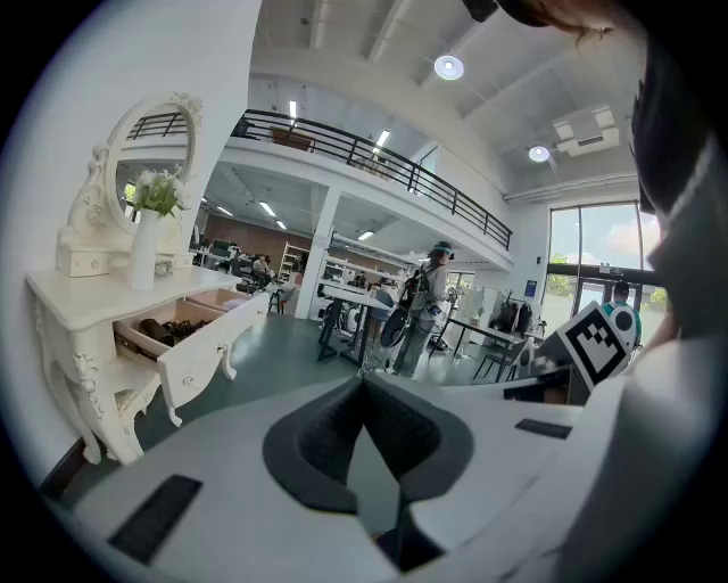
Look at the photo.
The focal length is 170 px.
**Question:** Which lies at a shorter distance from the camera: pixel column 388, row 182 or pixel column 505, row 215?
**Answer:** Pixel column 388, row 182 is closer to the camera.

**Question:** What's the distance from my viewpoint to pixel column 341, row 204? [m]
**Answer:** Around 3.67 meters.

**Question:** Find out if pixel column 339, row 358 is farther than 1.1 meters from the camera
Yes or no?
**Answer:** Yes.

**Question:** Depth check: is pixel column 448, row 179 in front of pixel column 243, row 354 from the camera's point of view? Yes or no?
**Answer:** No.

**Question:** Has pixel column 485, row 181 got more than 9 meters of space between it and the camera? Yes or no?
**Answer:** No.

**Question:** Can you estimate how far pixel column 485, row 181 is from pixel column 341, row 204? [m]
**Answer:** Best guess: 4.23 meters.

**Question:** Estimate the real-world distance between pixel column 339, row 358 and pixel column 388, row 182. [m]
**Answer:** My estimate is 2.94 meters.

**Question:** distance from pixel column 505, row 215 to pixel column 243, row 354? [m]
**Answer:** That's roughly 6.99 meters.

